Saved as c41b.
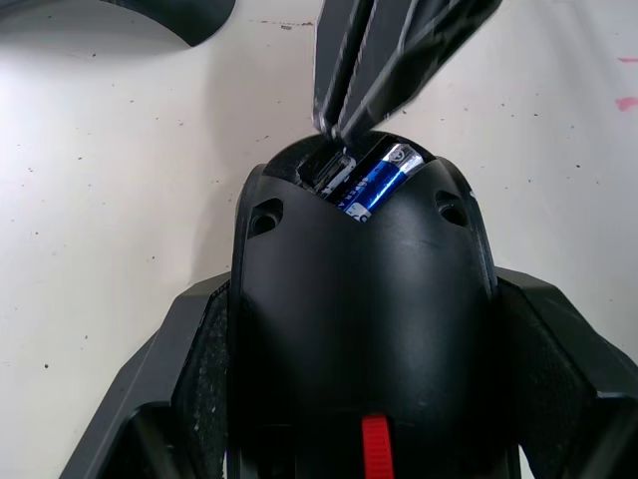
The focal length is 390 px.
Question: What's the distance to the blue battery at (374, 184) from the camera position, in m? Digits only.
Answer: 0.087

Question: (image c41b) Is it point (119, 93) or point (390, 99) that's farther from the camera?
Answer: point (119, 93)

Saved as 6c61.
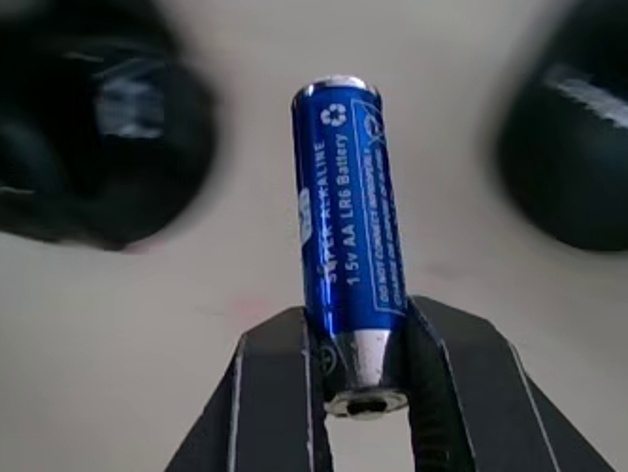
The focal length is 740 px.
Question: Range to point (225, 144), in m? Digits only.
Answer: 0.197

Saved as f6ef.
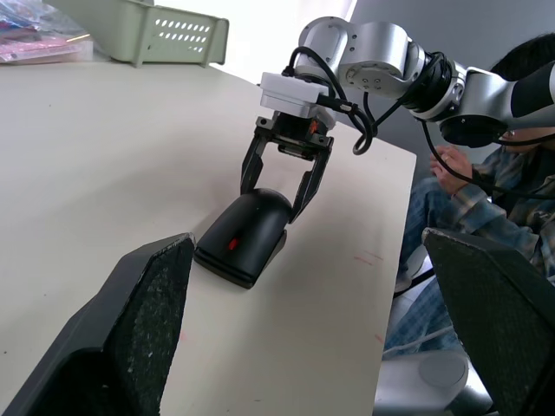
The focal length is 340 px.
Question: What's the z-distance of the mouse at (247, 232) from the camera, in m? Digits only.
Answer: 0.284

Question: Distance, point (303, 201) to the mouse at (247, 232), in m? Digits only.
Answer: 0.073

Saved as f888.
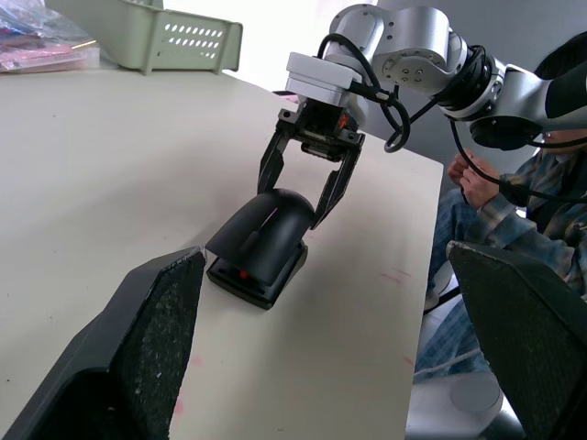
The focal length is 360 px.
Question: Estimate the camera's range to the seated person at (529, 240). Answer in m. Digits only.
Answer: 0.831

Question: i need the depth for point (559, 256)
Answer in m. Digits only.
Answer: 0.803

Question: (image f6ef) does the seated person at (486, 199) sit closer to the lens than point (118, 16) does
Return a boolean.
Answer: False

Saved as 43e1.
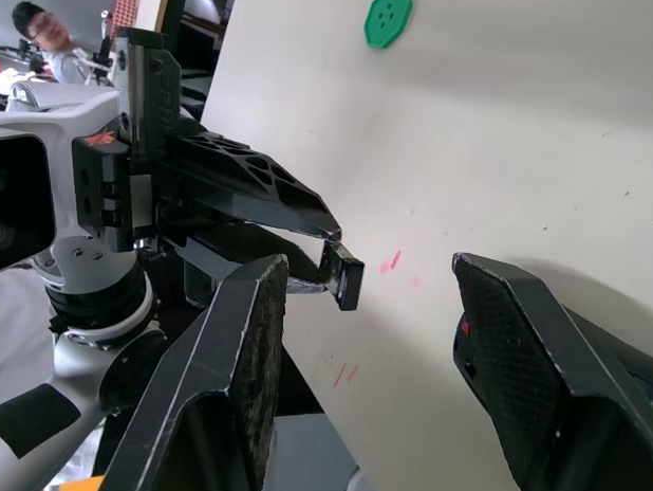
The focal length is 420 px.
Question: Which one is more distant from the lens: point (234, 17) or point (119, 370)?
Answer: point (234, 17)

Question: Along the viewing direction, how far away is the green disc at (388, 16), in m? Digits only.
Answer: 0.278

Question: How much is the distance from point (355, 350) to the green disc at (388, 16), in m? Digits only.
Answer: 0.230

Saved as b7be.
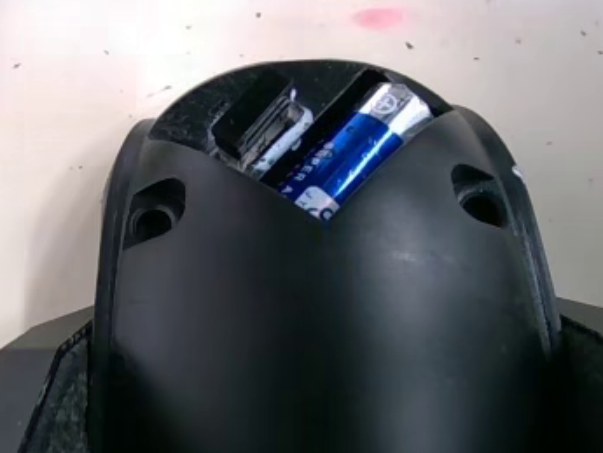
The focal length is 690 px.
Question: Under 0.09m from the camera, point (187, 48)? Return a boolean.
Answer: False

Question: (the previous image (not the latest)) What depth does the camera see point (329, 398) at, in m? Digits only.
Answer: 0.295

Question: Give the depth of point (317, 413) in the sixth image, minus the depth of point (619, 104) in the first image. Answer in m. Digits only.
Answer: -0.053

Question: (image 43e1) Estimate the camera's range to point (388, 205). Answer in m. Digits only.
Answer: 0.263

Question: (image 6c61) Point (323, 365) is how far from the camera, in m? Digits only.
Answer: 0.092

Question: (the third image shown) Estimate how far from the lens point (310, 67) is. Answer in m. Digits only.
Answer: 0.320

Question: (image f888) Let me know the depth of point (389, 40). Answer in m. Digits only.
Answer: 0.316

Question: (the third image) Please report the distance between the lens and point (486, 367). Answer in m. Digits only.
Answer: 0.074

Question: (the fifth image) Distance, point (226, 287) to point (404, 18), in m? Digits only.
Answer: 0.256

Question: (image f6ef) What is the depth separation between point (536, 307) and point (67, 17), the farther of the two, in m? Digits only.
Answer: 0.555

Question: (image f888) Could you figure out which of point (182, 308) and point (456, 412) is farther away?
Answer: point (456, 412)

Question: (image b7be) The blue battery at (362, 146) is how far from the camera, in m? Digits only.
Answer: 0.092

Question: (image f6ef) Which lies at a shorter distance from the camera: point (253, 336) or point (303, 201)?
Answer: point (253, 336)

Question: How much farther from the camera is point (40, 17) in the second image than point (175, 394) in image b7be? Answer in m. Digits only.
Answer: 0.111

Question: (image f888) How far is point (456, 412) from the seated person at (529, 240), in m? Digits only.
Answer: 0.575

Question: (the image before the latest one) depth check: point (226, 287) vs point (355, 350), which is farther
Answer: point (355, 350)

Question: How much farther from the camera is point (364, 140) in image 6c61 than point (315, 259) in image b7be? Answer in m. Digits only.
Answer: 0.027

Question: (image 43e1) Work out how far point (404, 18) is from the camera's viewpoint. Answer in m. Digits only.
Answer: 0.265

